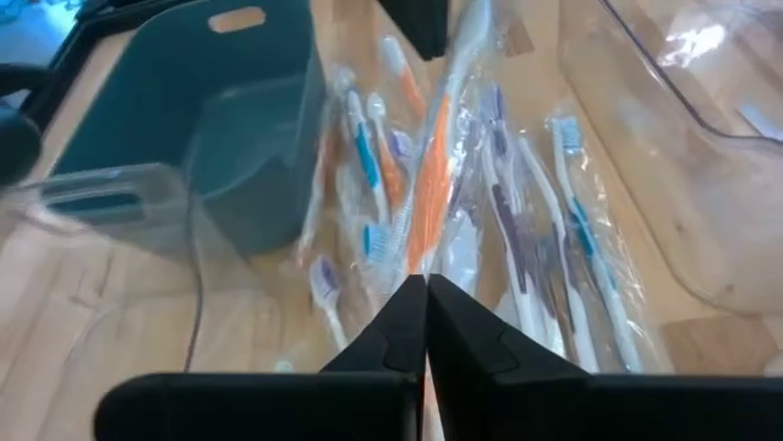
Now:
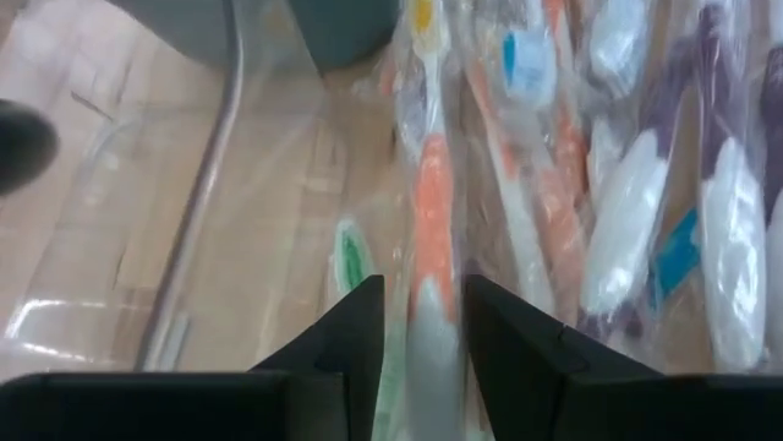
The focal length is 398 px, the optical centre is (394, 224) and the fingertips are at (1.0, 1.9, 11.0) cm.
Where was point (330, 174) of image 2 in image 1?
[270, 328]
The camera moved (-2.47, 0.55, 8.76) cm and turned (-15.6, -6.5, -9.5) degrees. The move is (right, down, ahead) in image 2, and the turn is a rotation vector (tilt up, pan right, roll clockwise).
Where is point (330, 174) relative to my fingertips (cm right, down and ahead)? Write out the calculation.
In image 1: (270, 328)
Lens distortion: small
Without the rotation = (270, 328) rotated by (15.6, 6.5, 9.5) degrees = (315, 199)
Parallax in y = 199 - 174 = 25 px
Pixels from centre = 199 - 224 = -25 px
Depth = (focal length * move down - pixels from centre * move ahead) / parallax = (398 * 0.55 - (-25) * 8.76) / 25 = (218.9 - (-219)) / 25 = 437.9 / 25 = 17.5 cm
Right of the camera = (x - centre x) * depth / focal length = (330 - 394) * 17.5 / 398 = -2.8 cm
Down from the camera = (y - centre y) * depth / focal length = (174 - 224) * 17.5 / 398 = -2.2 cm
Offset = (right, down, depth) - fingertips = (-2.8, -2.2, 17.5) - (1.0, 1.9, 11.0) = (-3.8, -4.1, 6.5) cm
Between the fingers? no
